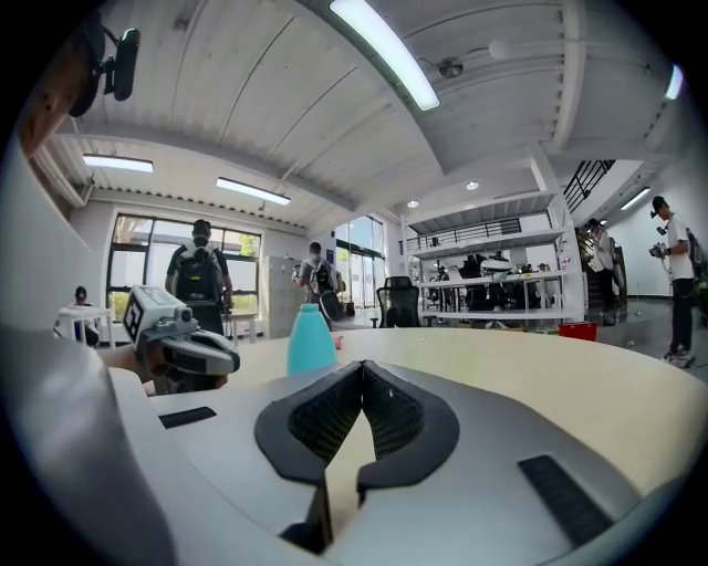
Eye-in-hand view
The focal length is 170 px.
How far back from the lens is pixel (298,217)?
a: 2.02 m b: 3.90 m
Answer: b
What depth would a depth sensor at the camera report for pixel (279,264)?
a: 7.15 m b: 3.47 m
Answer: b
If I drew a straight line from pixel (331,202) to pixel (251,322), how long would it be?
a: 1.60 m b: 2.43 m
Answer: b
